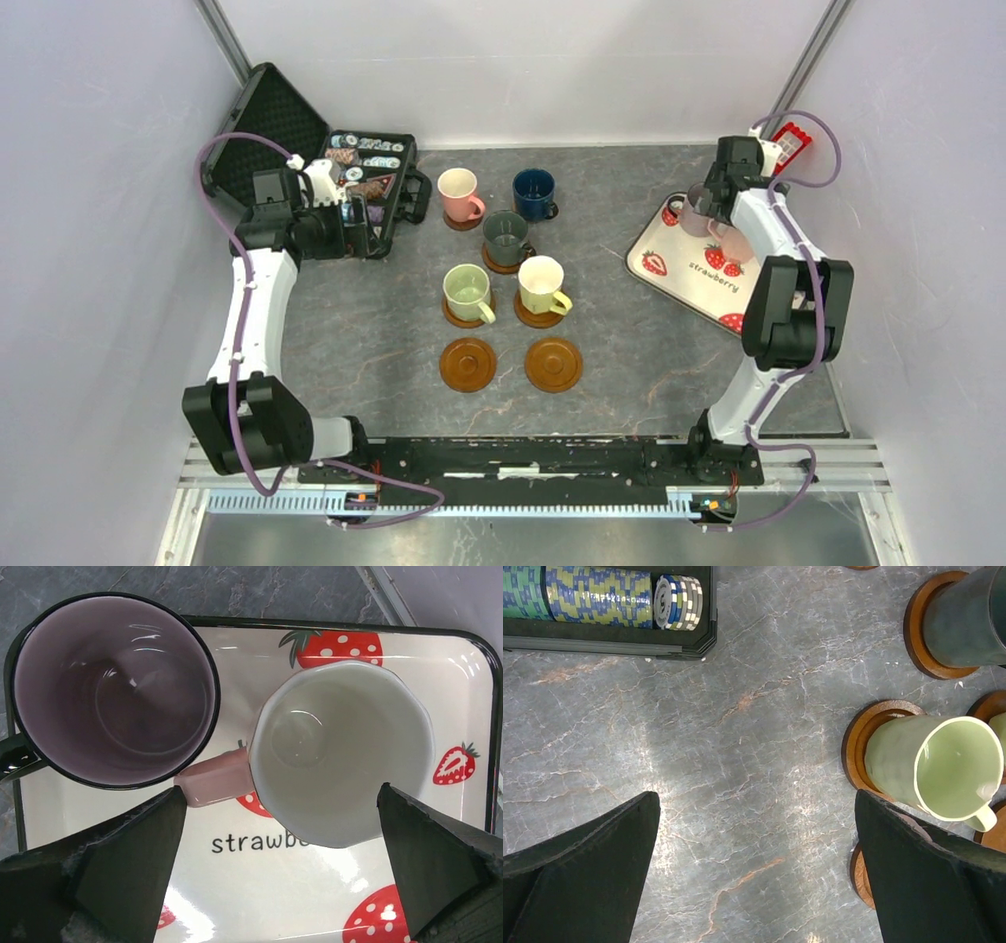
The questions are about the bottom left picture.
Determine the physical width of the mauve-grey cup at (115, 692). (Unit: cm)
8.7 centimeters
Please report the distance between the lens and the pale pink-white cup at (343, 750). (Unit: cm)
20.5 centimeters
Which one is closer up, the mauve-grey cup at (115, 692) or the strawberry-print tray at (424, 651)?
the mauve-grey cup
